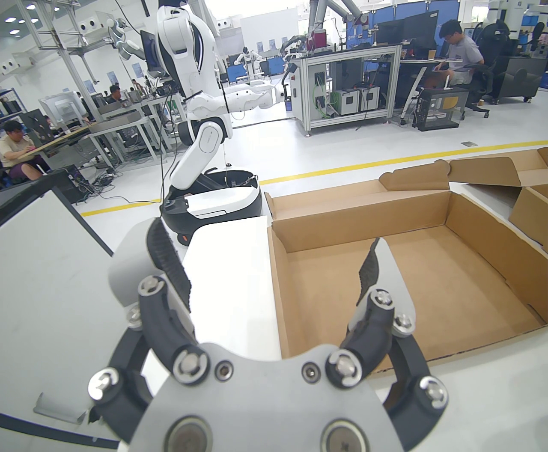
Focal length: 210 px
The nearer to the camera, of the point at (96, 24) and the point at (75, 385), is the point at (75, 385).
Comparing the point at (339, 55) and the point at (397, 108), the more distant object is the point at (397, 108).
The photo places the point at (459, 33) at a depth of 211 cm.
